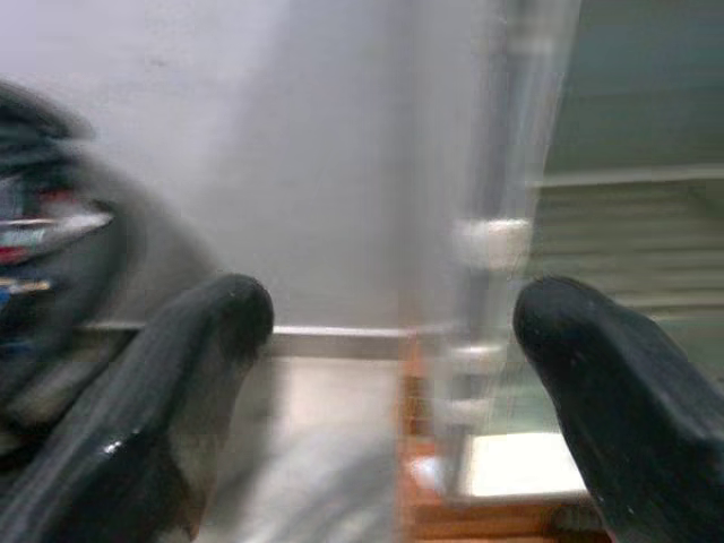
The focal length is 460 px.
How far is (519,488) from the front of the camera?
0.593 m

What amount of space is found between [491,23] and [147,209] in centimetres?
75.3

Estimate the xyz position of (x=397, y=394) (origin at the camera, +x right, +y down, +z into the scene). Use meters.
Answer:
(0.066, 0.259, 0.967)

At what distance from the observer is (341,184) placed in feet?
2.727

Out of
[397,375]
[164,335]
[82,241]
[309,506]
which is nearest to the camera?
[164,335]

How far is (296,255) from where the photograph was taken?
35.69 inches

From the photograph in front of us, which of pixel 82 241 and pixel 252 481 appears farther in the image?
pixel 252 481

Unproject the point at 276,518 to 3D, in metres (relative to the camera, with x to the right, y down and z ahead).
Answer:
(-0.157, 0.436, 0.810)

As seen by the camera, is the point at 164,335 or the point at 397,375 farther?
the point at 397,375

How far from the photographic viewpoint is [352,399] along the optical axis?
959 millimetres

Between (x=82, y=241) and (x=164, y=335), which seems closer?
(x=164, y=335)

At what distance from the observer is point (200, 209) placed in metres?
0.863

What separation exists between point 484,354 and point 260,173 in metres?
0.562

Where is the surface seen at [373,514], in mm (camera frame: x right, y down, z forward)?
(14, 431, 816)

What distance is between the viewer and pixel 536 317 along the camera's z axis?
0.300ft

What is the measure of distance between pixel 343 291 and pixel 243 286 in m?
0.859

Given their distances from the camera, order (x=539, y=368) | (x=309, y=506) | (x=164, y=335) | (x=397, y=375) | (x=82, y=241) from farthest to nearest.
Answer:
(x=397, y=375), (x=309, y=506), (x=82, y=241), (x=539, y=368), (x=164, y=335)

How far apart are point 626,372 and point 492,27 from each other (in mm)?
286

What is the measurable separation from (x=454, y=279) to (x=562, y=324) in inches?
14.22

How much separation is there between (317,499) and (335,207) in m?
0.529

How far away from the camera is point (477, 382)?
43.7 cm

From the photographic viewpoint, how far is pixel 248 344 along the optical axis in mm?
90

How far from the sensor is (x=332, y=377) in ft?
3.277
